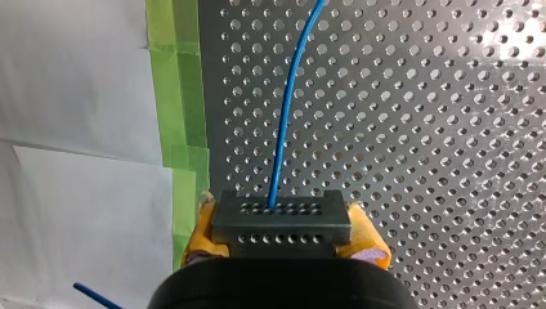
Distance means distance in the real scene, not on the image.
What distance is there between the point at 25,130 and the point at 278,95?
0.975ft

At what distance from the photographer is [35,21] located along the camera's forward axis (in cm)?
38.7

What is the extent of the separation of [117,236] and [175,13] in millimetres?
267

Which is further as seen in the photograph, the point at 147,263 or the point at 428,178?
the point at 147,263

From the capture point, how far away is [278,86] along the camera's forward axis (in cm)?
36.8

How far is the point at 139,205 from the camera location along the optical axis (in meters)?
0.441

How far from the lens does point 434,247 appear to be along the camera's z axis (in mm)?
399

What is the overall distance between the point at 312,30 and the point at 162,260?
12.14 inches

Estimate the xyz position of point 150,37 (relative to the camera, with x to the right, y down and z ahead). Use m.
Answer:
(-0.119, -0.122, 0.371)

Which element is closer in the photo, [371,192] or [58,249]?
[371,192]

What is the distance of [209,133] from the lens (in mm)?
395

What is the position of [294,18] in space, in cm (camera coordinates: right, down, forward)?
(1.7, -13.1, 34.6)

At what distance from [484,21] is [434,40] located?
4.1cm

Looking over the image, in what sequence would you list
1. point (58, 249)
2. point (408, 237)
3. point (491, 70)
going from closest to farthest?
point (491, 70)
point (408, 237)
point (58, 249)

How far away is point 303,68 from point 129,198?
244 millimetres

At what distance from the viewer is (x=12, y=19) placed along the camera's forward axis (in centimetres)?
39.1

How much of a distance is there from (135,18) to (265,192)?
8.23 inches

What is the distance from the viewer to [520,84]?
1.100ft

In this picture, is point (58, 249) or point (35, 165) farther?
point (58, 249)

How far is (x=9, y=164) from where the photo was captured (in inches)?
18.08

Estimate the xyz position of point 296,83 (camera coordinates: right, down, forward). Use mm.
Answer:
(21, -77, 363)

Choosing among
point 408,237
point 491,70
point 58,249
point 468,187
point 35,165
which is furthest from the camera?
point 58,249

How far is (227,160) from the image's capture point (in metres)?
0.401
